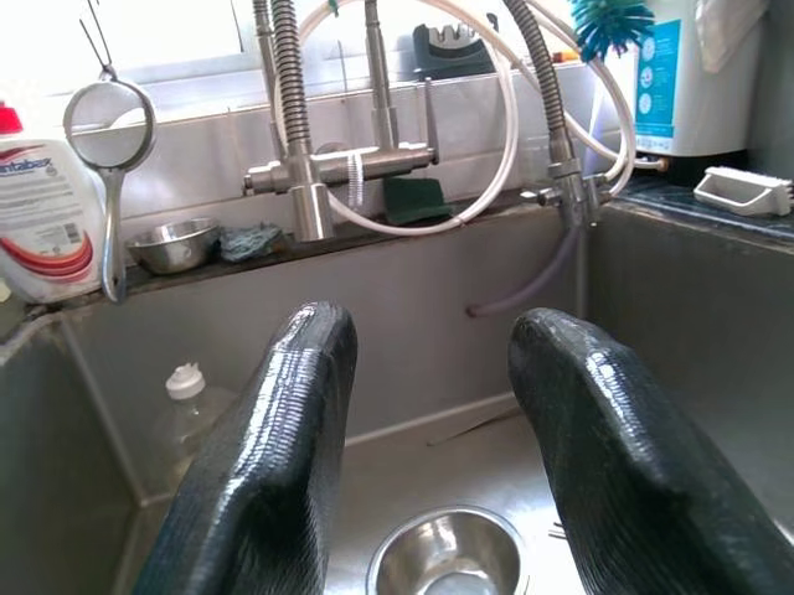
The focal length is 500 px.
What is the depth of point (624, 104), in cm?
42.3
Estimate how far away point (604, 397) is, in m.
0.066
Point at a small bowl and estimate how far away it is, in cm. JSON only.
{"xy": [449, 555], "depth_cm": 43.6}
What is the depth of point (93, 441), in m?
0.444
